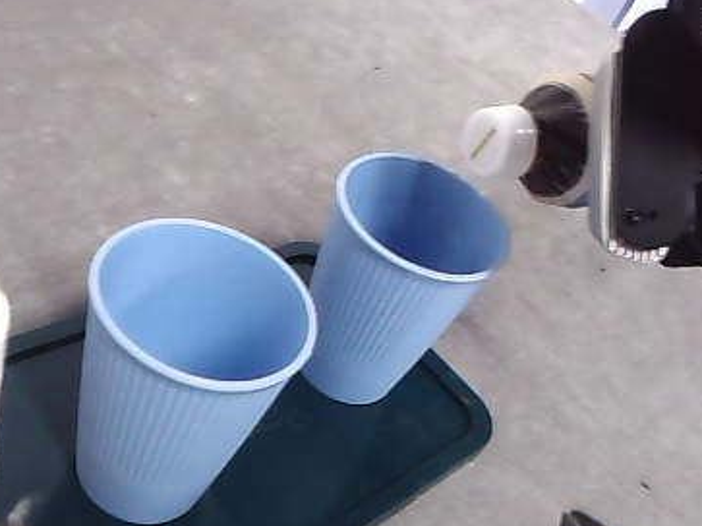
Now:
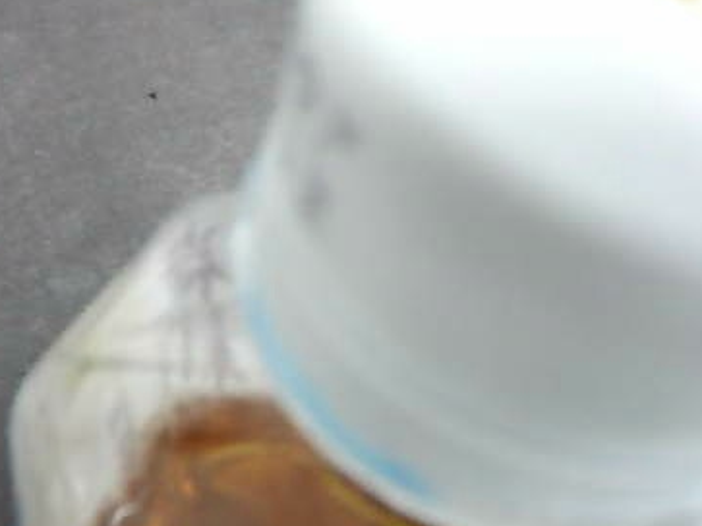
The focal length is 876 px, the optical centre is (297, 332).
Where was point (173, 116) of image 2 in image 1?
out of view
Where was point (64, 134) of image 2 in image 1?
out of view
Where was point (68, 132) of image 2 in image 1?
out of view
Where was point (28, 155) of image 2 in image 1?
out of view
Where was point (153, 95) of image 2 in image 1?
out of view
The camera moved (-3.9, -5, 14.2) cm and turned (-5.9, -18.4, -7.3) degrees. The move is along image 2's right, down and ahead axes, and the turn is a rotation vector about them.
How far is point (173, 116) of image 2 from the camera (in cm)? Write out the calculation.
Match in image 1: out of view, so can't triangulate
Estimated depth ~ 32.4 cm
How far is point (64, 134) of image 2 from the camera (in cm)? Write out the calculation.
Match in image 1: out of view, so can't triangulate
Estimated depth ~ 31.1 cm
